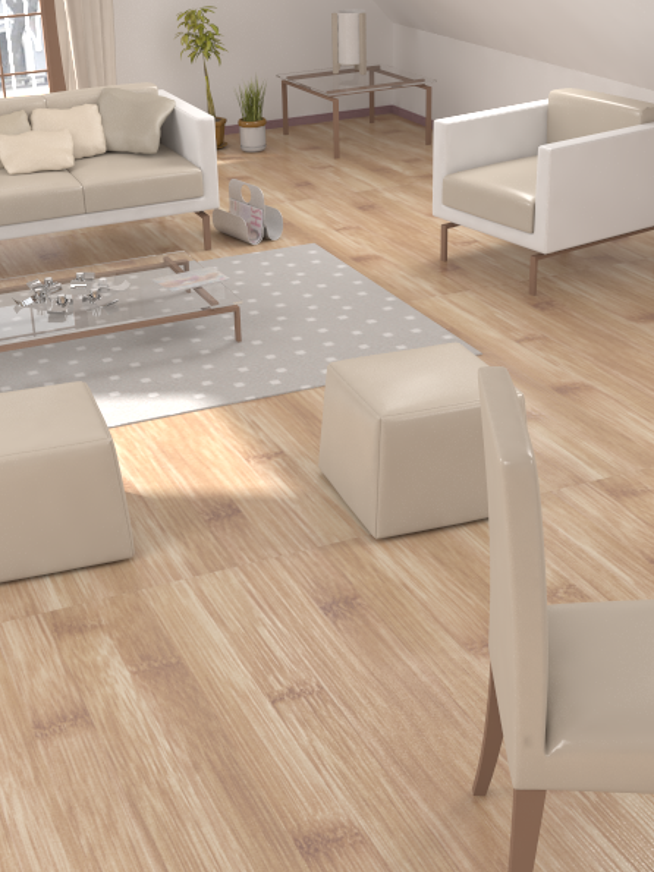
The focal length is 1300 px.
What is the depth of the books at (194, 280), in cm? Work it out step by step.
Endpoints: (159, 287), (222, 273)
True size ≈ 26.2 cm
Apparent size = √((222 − 159)² + (287 − 273)²) = 65 px
Distance = focal length × true size / apparent size = 1300 × 26.2 / 65 = 524.0 cm
